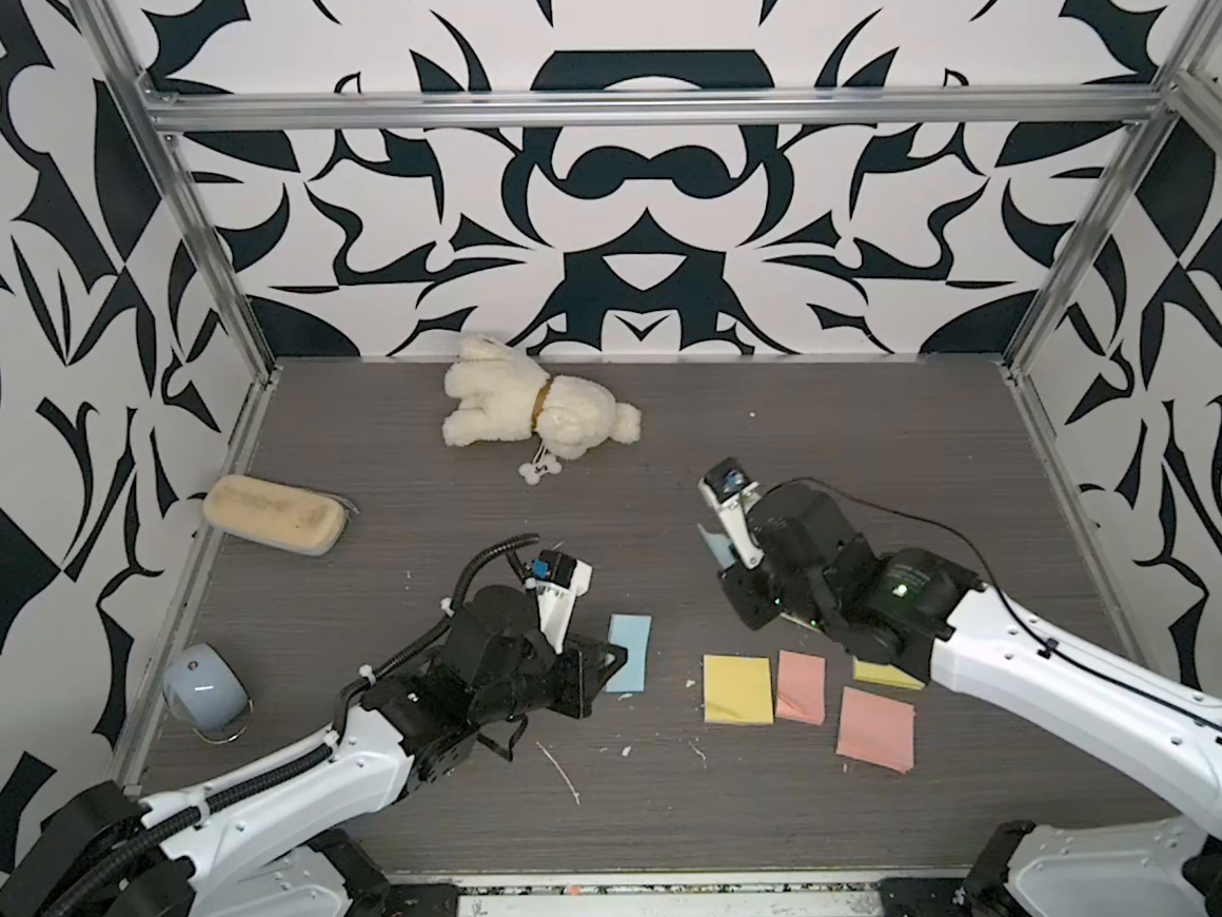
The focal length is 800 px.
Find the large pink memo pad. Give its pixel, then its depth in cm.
(871, 727), 86.6 cm
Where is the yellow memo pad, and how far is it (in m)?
(733, 690), 0.903 m
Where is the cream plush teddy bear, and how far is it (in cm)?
(493, 387), 105.4 cm
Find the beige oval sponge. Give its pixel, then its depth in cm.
(260, 510), 99.7 cm
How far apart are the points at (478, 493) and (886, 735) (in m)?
0.578
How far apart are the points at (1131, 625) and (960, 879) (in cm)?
44.3
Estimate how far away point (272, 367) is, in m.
1.244
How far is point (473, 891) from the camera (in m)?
0.781
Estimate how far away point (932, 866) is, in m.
0.794
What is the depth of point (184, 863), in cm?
44.0
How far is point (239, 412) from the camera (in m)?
1.222
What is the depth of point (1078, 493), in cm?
113.5
